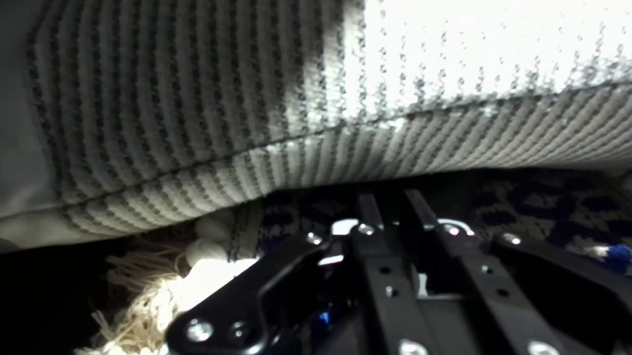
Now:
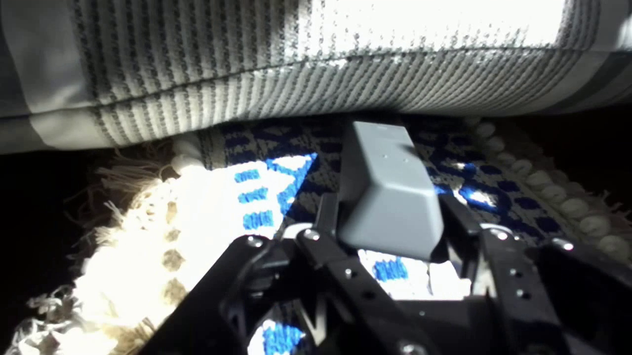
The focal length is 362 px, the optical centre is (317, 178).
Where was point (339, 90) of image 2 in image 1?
[403, 154]
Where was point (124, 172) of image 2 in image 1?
[136, 260]
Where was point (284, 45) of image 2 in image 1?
[306, 107]
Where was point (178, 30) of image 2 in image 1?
[156, 102]
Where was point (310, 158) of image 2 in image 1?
hidden
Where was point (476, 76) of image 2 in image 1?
[630, 122]
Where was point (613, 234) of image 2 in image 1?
out of view
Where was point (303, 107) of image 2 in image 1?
[355, 176]
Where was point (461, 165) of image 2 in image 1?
[602, 250]
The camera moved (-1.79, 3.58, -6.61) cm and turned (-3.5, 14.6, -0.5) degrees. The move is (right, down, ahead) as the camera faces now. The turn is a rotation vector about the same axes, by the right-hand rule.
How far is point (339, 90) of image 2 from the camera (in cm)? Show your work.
In image 1: (403, 154)
Lens distortion: small
Without the rotation = (403, 154) rotated by (3.5, -14.6, 0.5) degrees = (310, 133)
Shift in y = 133 - 90 = 43 px
Pixels from centre = 133 - 178 = -45 px
Depth = (focal length * move down - pixels from centre * move ahead) / shift = (362 * 3.58 - (-45) * (-6.61)) / 43 = (1295.96 - 297.45) / 43 = 998.51 / 43 = 23.2 cm
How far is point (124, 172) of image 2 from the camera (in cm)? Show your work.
In image 1: (136, 260)
Lens distortion: small
Without the rotation = (136, 260) rotated by (3.5, -14.6, 0.5) degrees = (3, 248)
Shift in x = 3 - 124 = -121 px
Pixels from centre = 3 - 317 = -314 px
Depth = (focal length * move right - pixels from centre * move ahead) / shift = (362 * (-1.79) - (-314) * (-6.61)) / (-121) = (-647.98 - 2075.54) / (-121) = -2723.52 / (-121) = 22.5 cm
